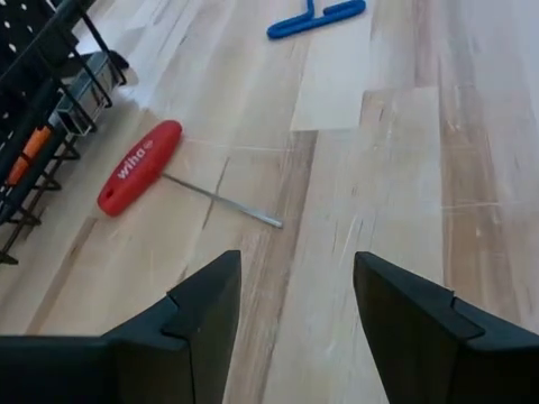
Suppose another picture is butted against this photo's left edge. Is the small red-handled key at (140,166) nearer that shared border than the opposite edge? yes
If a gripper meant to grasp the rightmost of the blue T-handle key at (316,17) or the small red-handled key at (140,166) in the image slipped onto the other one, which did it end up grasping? the small red-handled key
